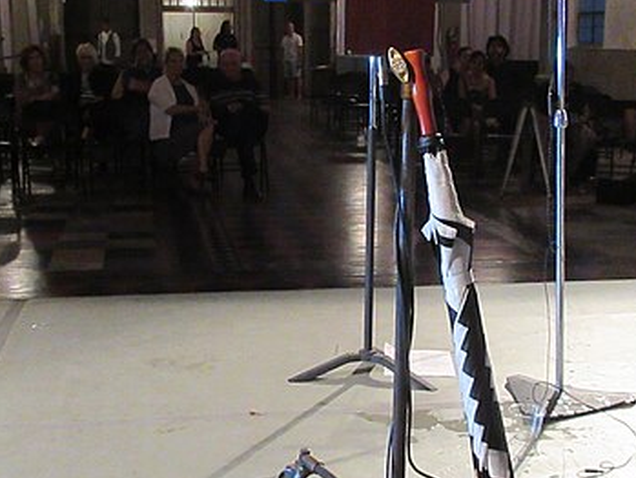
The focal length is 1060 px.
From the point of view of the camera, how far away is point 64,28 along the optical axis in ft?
78.5

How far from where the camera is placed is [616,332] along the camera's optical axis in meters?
4.22

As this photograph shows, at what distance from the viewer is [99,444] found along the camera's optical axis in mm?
3145

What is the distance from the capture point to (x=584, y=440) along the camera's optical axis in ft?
10.3

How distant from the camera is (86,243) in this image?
622cm

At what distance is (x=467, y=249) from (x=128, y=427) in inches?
60.5

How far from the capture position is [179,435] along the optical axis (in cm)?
321

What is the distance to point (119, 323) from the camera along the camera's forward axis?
438 cm

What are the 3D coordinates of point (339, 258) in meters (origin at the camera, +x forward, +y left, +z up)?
(5.77, -0.12, -0.10)

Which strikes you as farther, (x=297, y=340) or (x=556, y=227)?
(x=297, y=340)

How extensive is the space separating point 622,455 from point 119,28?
75.3ft

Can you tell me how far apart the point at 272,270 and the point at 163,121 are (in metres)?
2.81

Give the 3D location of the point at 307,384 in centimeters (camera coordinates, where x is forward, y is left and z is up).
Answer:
(366, 4, -50)

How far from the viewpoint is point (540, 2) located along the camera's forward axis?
1325 centimetres

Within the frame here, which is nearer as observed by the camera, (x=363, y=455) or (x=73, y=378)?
(x=363, y=455)

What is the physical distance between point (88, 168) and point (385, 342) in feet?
17.3

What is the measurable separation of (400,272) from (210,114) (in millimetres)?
6387

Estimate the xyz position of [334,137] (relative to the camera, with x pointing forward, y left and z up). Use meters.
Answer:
(12.66, -0.20, 1.20)

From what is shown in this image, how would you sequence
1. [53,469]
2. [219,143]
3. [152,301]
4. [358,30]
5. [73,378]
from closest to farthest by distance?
[358,30]
[53,469]
[73,378]
[152,301]
[219,143]

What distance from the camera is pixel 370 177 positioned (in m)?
3.65

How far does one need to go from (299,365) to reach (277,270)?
1.66 m

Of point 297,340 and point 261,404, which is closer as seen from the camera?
point 261,404

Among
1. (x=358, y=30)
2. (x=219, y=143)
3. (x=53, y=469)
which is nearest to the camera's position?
(x=358, y=30)
